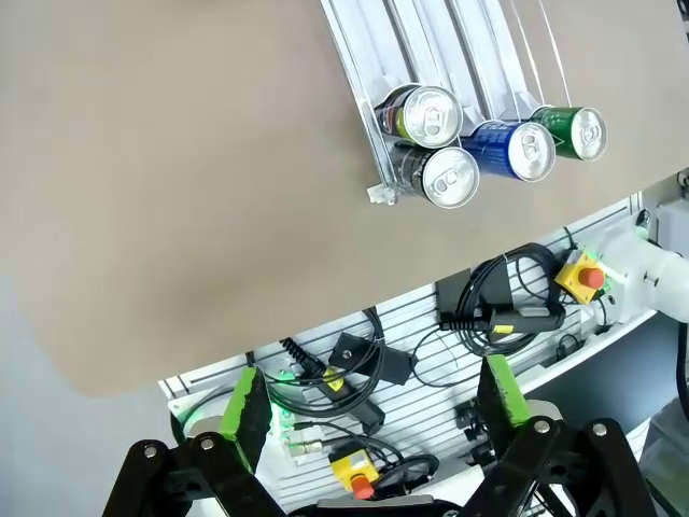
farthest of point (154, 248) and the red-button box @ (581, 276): The red-button box @ (581, 276).
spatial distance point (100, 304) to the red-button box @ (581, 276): 75.8cm.
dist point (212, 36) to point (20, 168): 28.6cm.
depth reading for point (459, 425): 74.4cm.
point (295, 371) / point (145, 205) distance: 38.1cm.
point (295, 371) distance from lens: 64.8cm.
